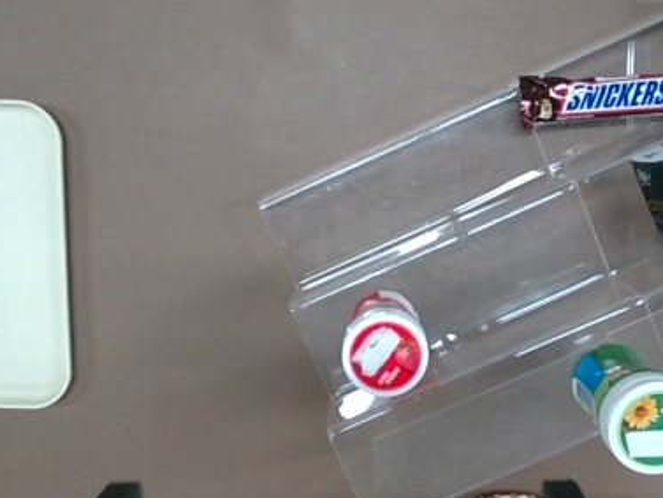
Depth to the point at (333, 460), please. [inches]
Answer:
24.2 in
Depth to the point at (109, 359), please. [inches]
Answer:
24.3 in
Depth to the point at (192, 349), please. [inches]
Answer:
24.0 in
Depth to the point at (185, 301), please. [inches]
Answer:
23.8 in
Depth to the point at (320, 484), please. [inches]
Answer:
24.2 in
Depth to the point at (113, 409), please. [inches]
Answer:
24.5 in
